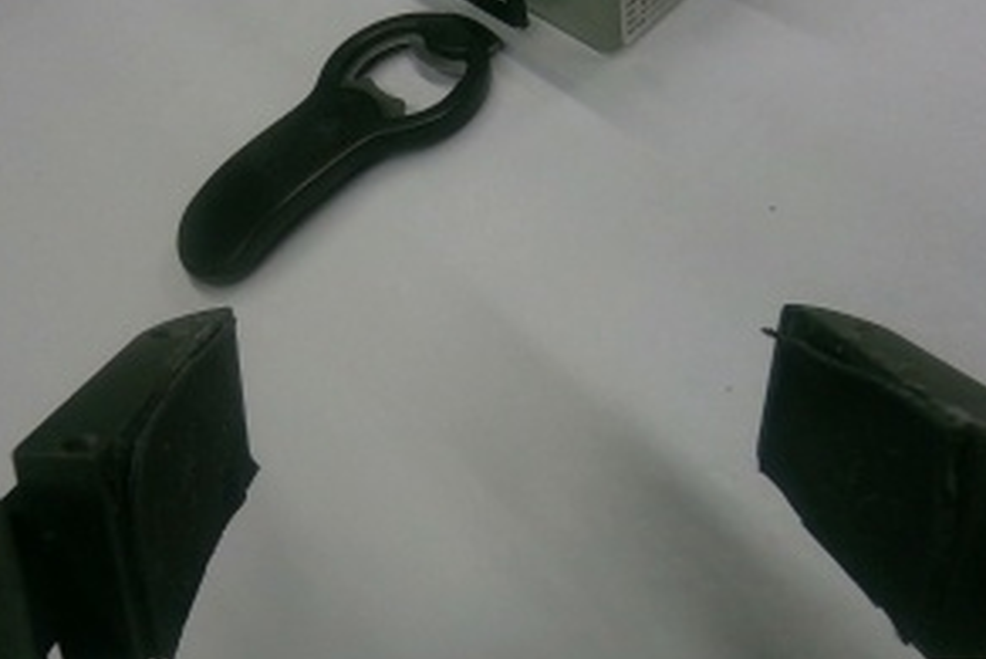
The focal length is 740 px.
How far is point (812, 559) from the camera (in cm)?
12.3
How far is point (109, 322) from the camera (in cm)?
18.8
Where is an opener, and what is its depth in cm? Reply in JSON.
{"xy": [319, 130], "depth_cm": 18.5}
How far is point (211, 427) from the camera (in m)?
0.09
